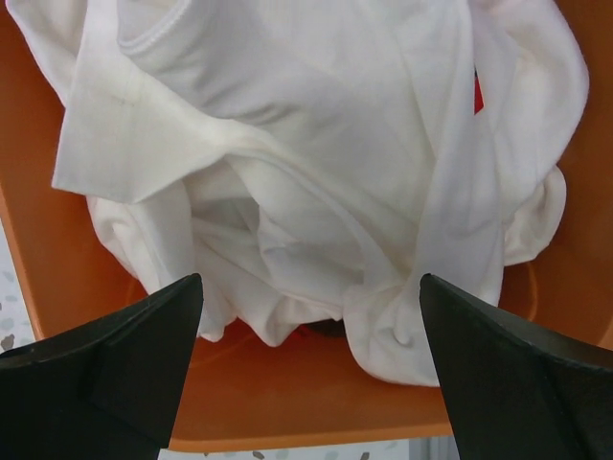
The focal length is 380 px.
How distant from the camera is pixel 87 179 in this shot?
0.458 ft

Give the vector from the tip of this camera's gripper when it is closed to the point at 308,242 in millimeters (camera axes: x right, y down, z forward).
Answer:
(-1, -14, 36)

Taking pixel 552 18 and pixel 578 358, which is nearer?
pixel 578 358

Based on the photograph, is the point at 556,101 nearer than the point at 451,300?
No

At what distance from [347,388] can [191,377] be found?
91mm

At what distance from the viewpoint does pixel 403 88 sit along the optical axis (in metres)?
0.143

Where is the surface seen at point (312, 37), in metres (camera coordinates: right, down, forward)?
(-0.001, -0.069, 0.131)

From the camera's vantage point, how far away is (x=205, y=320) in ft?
0.632

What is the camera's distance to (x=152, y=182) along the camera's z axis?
0.497 ft

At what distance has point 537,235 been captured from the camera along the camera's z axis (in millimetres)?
195

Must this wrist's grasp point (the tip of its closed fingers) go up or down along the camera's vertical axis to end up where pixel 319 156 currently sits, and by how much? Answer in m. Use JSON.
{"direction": "up", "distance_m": 0.050}

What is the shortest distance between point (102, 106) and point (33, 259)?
81 mm

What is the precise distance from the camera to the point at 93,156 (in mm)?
140

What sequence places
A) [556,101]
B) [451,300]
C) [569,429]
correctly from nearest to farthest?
[569,429] → [451,300] → [556,101]

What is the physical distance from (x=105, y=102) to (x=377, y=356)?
0.561 ft

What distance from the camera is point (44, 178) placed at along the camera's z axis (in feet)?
0.584

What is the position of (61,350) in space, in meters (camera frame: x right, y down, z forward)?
(-0.049, 0.022, 0.073)

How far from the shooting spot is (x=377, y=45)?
5.44 inches

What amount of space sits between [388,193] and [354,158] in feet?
0.073

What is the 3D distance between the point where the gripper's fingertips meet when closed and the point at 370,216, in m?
0.042

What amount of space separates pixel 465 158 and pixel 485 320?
78 mm

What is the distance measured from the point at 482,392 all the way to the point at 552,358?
3.2 cm

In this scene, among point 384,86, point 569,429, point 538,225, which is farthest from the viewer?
point 538,225

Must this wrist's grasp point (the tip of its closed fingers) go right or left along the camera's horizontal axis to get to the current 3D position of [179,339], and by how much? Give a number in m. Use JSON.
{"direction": "left", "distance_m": 0.042}

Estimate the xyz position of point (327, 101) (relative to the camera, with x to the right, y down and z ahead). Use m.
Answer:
(0.005, -0.048, 0.134)

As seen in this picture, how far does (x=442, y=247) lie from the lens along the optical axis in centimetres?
16.4
